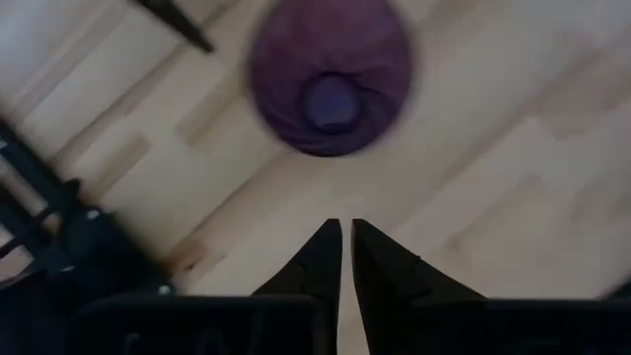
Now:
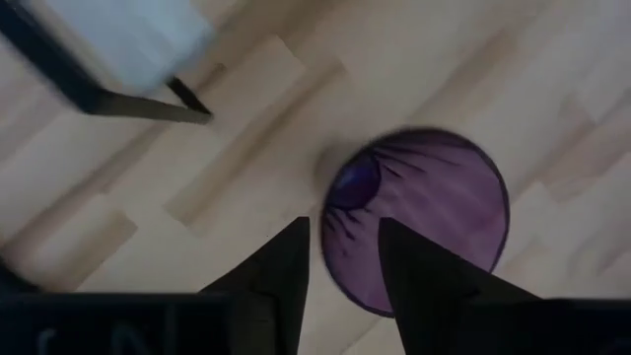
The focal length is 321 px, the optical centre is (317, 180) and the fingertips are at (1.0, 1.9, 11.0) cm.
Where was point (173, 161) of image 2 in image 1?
[183, 88]
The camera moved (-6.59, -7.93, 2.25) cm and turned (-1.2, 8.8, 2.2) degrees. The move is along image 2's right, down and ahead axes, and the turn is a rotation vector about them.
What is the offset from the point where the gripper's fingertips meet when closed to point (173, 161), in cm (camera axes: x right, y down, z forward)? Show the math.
Match in image 1: (183, 88)
Lens distortion: small
With the camera's turn undone = (183, 88) rotated by (1.2, -8.8, -2.2) degrees = (115, 79)
Shift in y = 79 − 161 = -82 px
Pixels from centre = 79 − 180 = -101 px
Depth = (focal length × move down − pixels from centre × move ahead) / shift = (321 × (-7.93) − (-101) × 2.25) / (-82) = (-2545.53 − (-227.25)) / (-82) = -2318.28 / (-82) = 28.3 cm
Right of the camera ≈ -12.9 cm
Down from the camera ≈ -1.7 cm
Offset = (right, down, depth) − fingertips = (-12.9, -1.7, 28.3) − (1.0, 1.9, 11.0) = (-13.9, -3.6, 17.3) cm
Between the fingers? no
